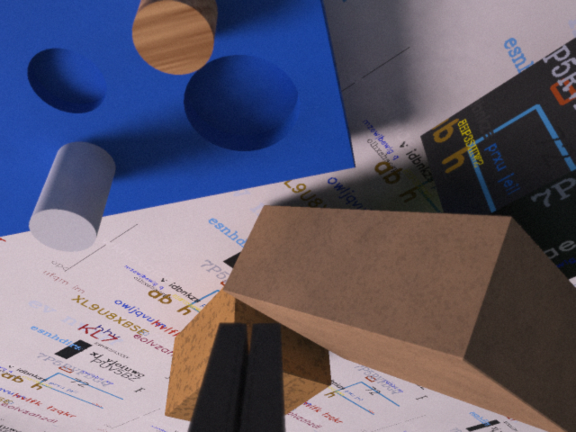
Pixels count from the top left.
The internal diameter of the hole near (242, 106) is 45 millimetres.
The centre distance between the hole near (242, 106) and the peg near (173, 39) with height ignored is 43 millimetres.
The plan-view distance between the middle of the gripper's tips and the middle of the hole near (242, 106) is 33 millimetres.
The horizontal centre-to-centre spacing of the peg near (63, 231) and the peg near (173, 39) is 83 millimetres.
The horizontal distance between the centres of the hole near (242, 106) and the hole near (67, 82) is 65 millimetres.
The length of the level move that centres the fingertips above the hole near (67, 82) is 74 millimetres.
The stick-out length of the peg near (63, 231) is 38 millimetres.
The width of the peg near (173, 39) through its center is 25 millimetres.
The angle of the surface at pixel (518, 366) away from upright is 36 deg.
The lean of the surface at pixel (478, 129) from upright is 0 deg.
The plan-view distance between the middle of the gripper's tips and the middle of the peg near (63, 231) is 96 millimetres.
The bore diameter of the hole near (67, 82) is 28 millimetres.
